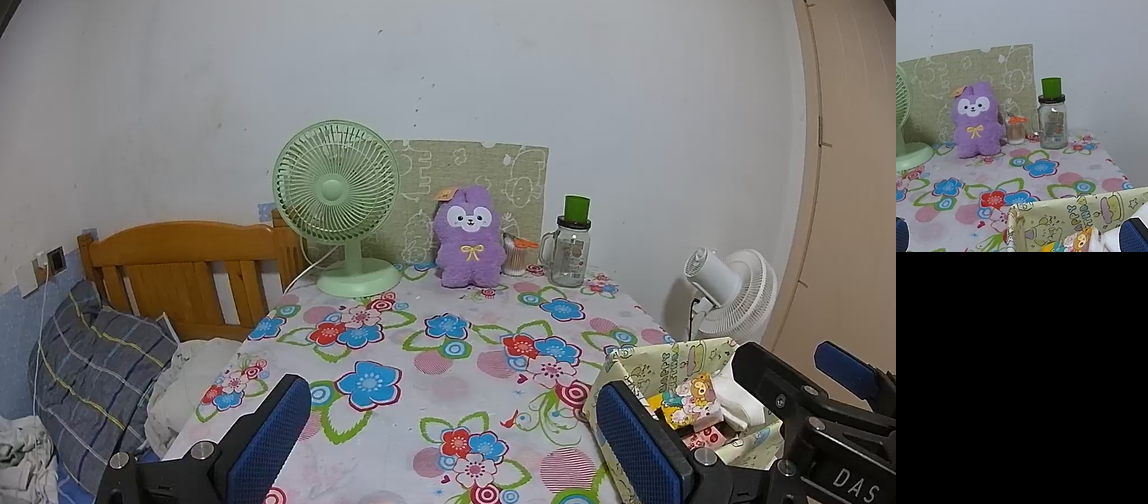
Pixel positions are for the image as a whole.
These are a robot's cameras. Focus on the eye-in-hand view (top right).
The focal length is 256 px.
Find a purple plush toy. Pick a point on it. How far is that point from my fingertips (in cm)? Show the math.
Where the fingertips would meet: pixel (1015, 217), depth ≈ 12.9 cm
Purple plush toy: pixel (976, 122), depth ≈ 67.6 cm
Forward = object depth − fingertip depth = 67.6 − 12.9 = 54.7 cm
Right of the fingertips ≈ -9.9 cm
Down from the fingertips ≈ -10.3 cm
Distance = √(forward² + right² + down²) = √(54.7² + (-9.9)² + (-10.3)²) = 56.5 cm
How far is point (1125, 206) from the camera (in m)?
0.30
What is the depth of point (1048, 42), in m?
0.71
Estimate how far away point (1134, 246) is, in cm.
9.2
